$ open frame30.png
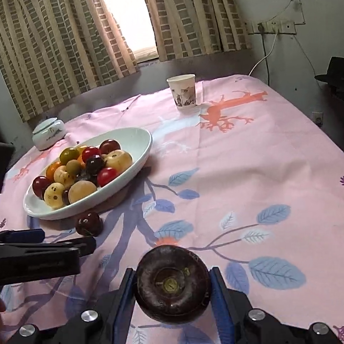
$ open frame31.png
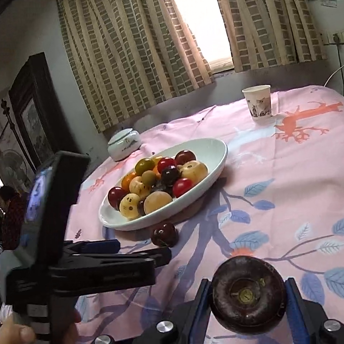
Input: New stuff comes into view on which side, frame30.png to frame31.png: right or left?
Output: Left
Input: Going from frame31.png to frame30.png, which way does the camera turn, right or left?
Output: Right
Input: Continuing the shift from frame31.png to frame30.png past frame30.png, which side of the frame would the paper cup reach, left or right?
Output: Left
